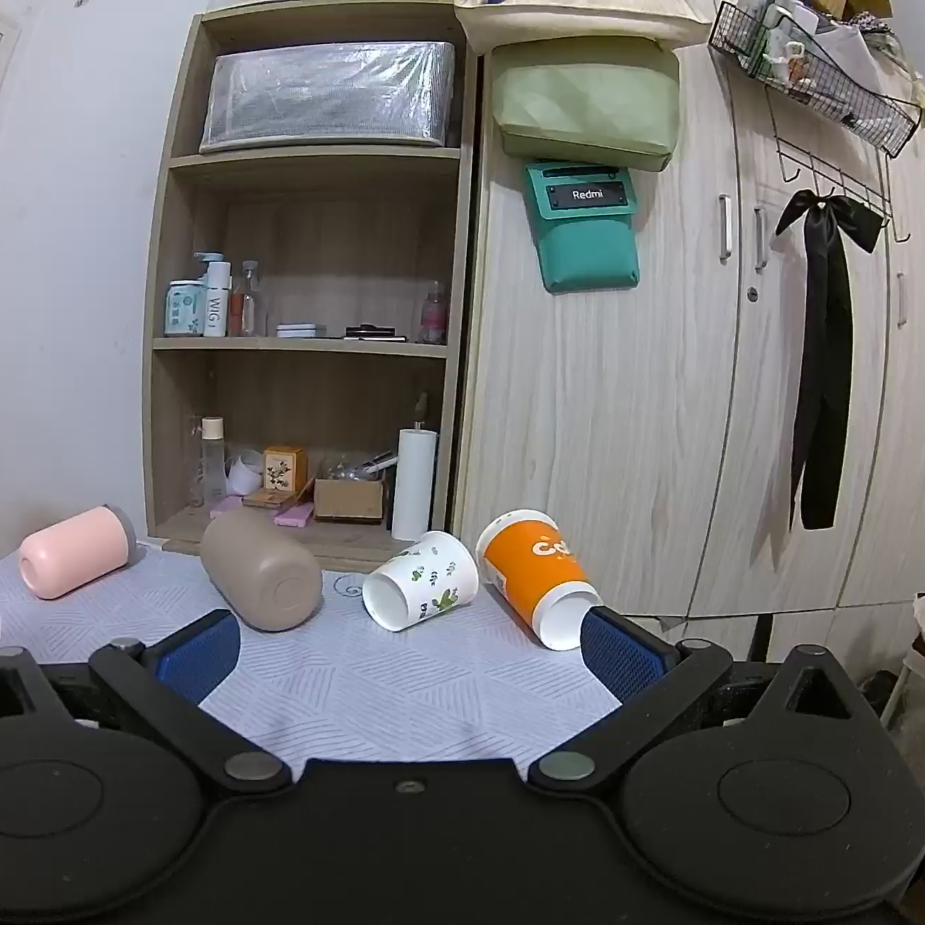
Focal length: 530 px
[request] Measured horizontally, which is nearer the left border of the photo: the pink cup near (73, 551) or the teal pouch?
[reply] the pink cup
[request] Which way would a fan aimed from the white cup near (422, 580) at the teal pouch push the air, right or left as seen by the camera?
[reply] right
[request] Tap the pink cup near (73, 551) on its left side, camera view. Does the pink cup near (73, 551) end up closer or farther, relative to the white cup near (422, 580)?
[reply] closer
